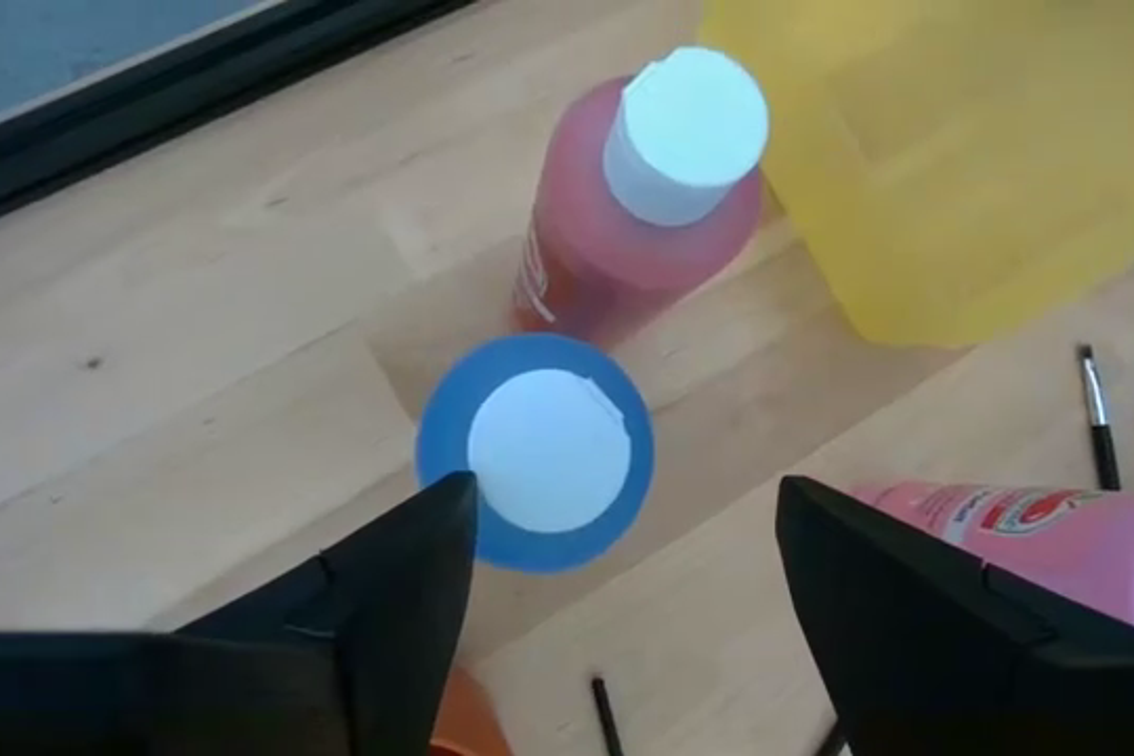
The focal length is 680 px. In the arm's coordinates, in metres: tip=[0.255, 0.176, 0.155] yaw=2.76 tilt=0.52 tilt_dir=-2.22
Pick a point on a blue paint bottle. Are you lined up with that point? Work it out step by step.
Blue paint bottle: pixel (534, 454)
Where the gripper would land: (604, 501)
Error right in the picture ≈ -0.014 m
Error up in the picture ≈ 0.008 m
Picture right, in the arm's axes = (cos(yaw), sin(yaw)) = (cos(2.76), sin(2.76)) = (-0.928, 0.372)
Picture up, in the arm's axes = (-sin(yaw), cos(yaw)) = (-0.372, -0.928)
Move = error right × picture right + error up × picture up = -0.014 × (-0.928, 0.372) + 0.008 × (-0.372, -0.928) = (0.010, -0.013) m
New position = tip + move = (0.255, 0.176) + (0.010, -0.013) = (0.265, 0.163) m
Distance to move = √(0.010² + (-0.013)²) = 0.016 m
Lined up (within 0.02 m)? 0.016 < 0.02, so yes
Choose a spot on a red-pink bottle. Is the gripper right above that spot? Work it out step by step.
Red-pink bottle: pixel (649, 200)
Where the gripper would land: (604, 501)
Error right in the picture ≈ 0.009 m
Error up in the picture ≈ 0.059 m
Picture right, in the arm's axes = (cos(yaw), sin(yaw)) = (cos(2.76), sin(2.76)) = (-0.928, 0.372)
Picture up, in the arm's axes = (-sin(yaw), cos(yaw)) = (-0.372, -0.928)
Move = error right × picture right + error up × picture up = 0.009 × (-0.928, 0.372) + 0.059 × (-0.372, -0.928) = (-0.030, -0.051) m
New position = tip + move = (0.255, 0.176) + (-0.030, -0.051) = (0.225, 0.125) m
Distance to move = √((-0.030)² + (-0.051)²) = 0.059 m
Lined up (within 0.02 m)? 0.059 ≥ 0.02, so no
